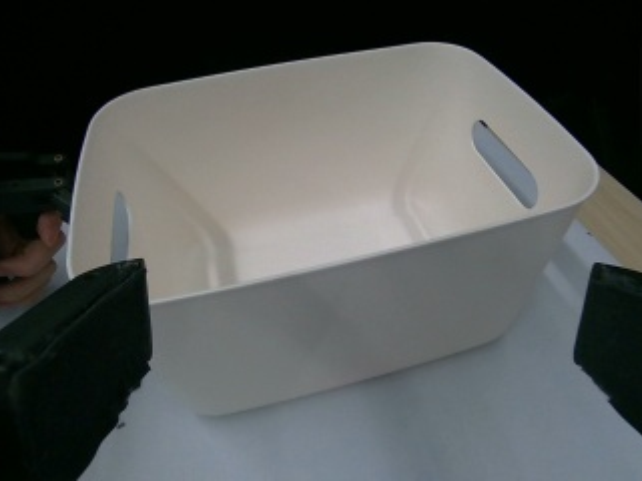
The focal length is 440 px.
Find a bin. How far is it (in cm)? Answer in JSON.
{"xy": [336, 291], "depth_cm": 20.0}
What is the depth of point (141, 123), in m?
0.294
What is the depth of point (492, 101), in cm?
30.0
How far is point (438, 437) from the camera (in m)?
0.275
